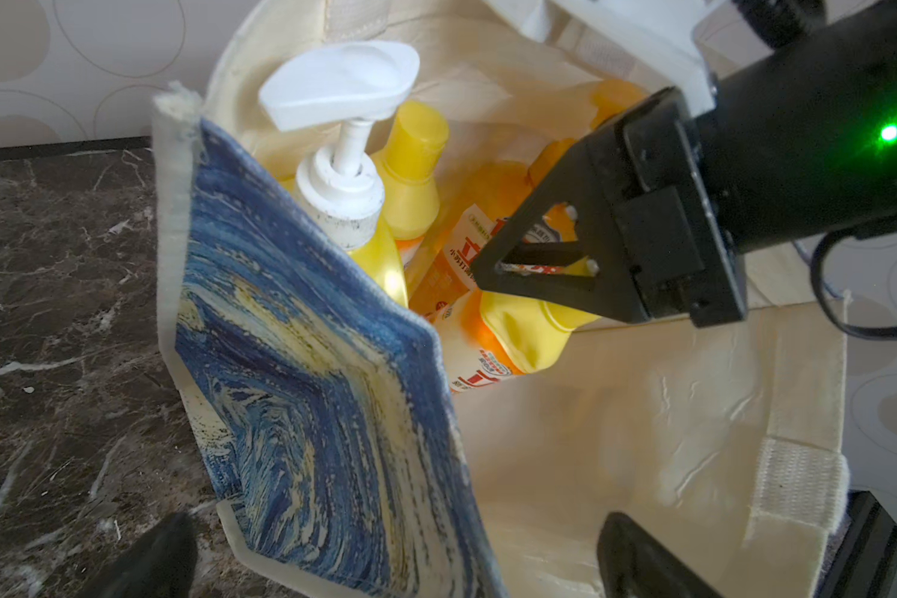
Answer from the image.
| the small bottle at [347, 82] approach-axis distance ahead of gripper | 3 inches. |
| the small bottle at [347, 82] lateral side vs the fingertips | Left. |
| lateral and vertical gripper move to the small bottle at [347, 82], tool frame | Left: 1 inch / up: 4 inches. |
